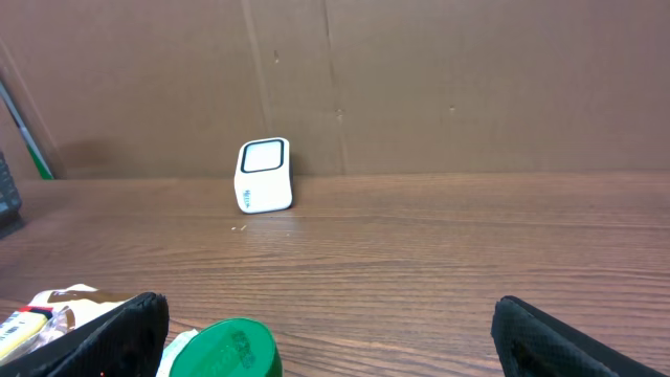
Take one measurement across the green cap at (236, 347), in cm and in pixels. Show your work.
Physical size: about 6.2 cm
Opposite edges: (184, 347), (276, 347)
Size in the image = 276 - 184 = 92 px
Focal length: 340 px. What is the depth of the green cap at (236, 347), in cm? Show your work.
Distance = focal length * physical size / size in the image = 340 * 6.2 / 92 = 22.9 cm
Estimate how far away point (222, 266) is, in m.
0.437
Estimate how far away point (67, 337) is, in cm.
6.6
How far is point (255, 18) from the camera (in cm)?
57.5
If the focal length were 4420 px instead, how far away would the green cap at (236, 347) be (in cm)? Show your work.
Distance = focal length * physical size / size in the image = 4420 * 6.2 / 92 = 297.9 cm
